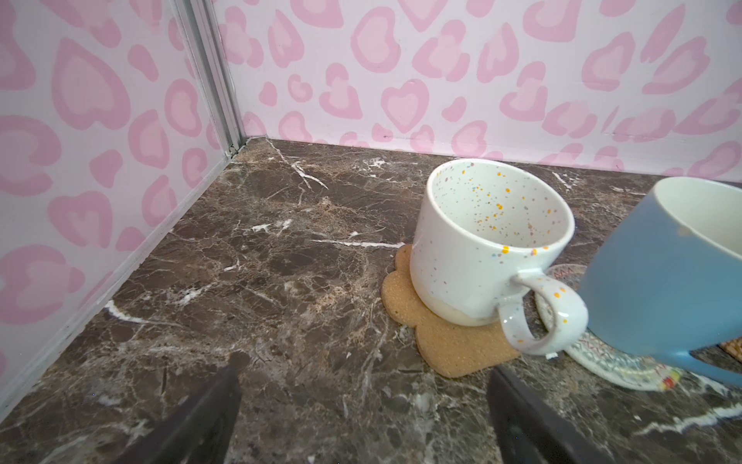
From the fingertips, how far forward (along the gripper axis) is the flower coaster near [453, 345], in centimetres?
7.9 cm
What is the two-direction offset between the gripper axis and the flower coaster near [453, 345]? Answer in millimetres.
Right 72 mm, then down 74 mm
